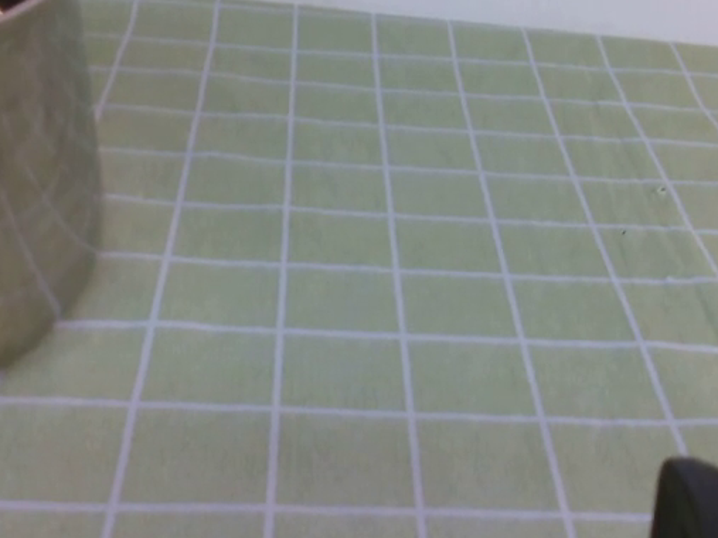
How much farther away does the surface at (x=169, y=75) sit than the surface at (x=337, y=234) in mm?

86 millimetres

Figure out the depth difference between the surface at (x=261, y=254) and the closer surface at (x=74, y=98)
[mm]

76 millimetres

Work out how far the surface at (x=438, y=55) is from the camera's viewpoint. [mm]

529 millimetres

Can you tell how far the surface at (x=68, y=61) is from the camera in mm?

285 millimetres

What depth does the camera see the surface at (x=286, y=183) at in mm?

414 millimetres

